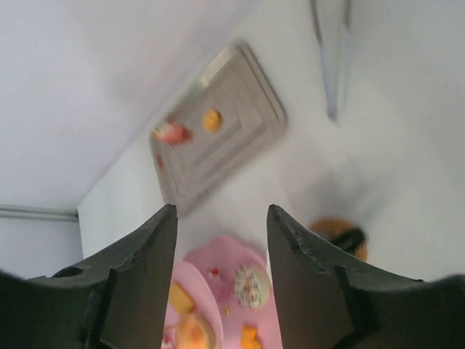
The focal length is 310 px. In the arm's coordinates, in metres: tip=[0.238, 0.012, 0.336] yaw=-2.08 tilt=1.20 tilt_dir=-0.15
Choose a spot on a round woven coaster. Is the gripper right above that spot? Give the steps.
Round woven coaster: pixel (328, 228)
Going straight down, the gripper lands at: (401, 220)
Offset right in the picture ≈ -0.097 m
Offset up in the picture ≈ -0.011 m
Picture right, in the arm's axes = (cos(yaw), sin(yaw)) = (cos(-2.08), sin(-2.08)) = (-0.487, -0.873)
Picture up, in the arm's axes = (-sin(yaw), cos(yaw)) = (0.873, -0.487)
Move = offset right × picture right + offset up × picture up = -0.097 × (-0.487, -0.873) + (-0.011) × (0.873, -0.487) = (0.038, 0.090) m
Goal = tip + move = (0.238, 0.012) + (0.038, 0.090) = (0.276, 0.102) m
Distance to move = √(0.038² + 0.090²) = 0.098 m
Lined up (within 0.02 m)? 0.098 ≥ 0.02, so no
